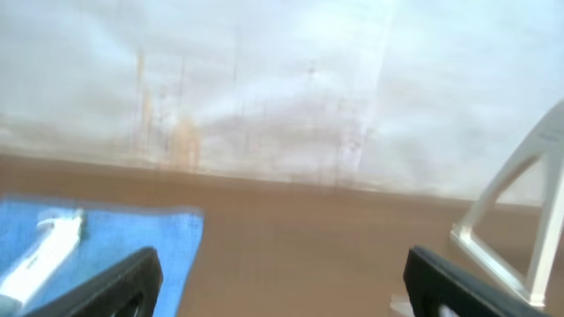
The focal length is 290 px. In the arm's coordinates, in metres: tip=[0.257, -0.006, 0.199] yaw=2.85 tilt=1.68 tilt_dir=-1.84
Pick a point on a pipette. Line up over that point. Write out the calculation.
Pipette: pixel (42, 254)
Going straight down, the gripper lands: below the picture
Offset right in the picture ~ -0.253 m
Offset up in the picture ~ 0.172 m
Picture right, in the arm's axes = (cos(yaw), sin(yaw)) = (cos(2.85), sin(2.85)) = (-0.958, 0.287)
Picture up, in the arm's axes = (-sin(yaw), cos(yaw)) = (-0.287, -0.958)
Move = offset right * picture right + offset up * picture up = -0.253 * (-0.958, 0.287) + 0.172 * (-0.287, -0.958) = (0.193, -0.237) m
New position = tip + move = (0.257, -0.006) + (0.193, -0.237) = (0.450, -0.243) m
Distance to move = sqrt(0.193**2 + (-0.237)**2) = 0.306 m
Already lined up (within 0.02 m)? 0.306 >= 0.02, so no
